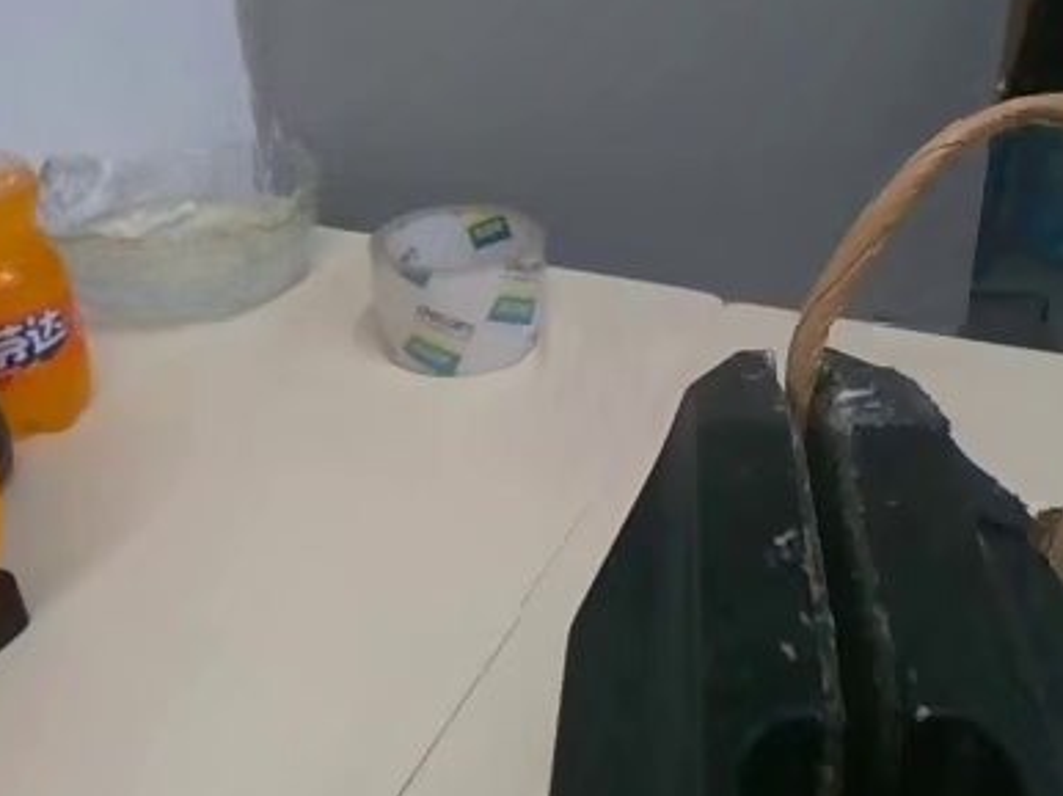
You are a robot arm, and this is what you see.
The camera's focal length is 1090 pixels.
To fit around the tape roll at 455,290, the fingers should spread 9 centimetres.
